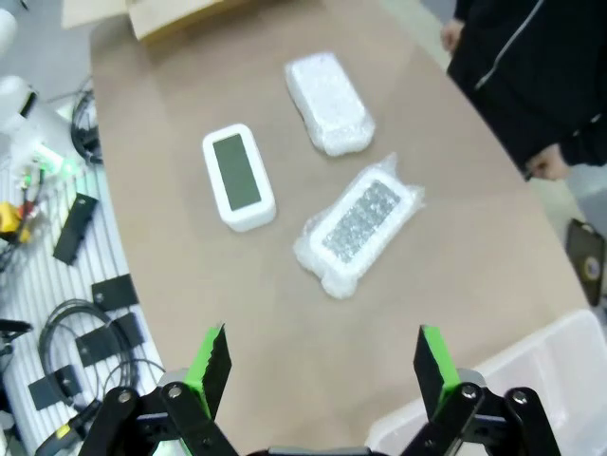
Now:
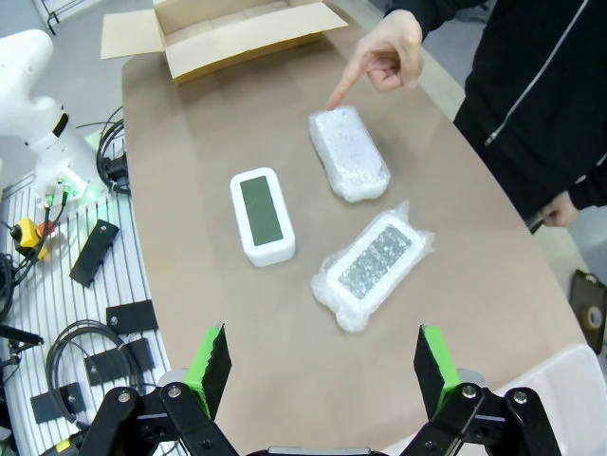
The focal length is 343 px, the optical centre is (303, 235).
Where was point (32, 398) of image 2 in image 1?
[30, 385]
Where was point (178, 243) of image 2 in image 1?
[154, 213]
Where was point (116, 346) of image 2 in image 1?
[104, 323]
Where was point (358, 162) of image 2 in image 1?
[339, 113]
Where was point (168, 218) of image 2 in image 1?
[142, 188]
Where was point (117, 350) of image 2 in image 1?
[105, 327]
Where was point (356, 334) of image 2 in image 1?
[344, 300]
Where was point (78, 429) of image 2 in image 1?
[76, 412]
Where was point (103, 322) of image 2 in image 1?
[90, 300]
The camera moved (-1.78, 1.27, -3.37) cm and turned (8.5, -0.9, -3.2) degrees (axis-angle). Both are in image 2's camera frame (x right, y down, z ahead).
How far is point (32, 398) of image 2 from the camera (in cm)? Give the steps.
In image 1: (30, 385)
Lens distortion: too large to triangulate
Estimated depth: about 50.9 cm
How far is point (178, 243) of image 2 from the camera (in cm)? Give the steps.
In image 1: (154, 213)
Lens distortion: too large to triangulate
Estimated depth: about 50.5 cm
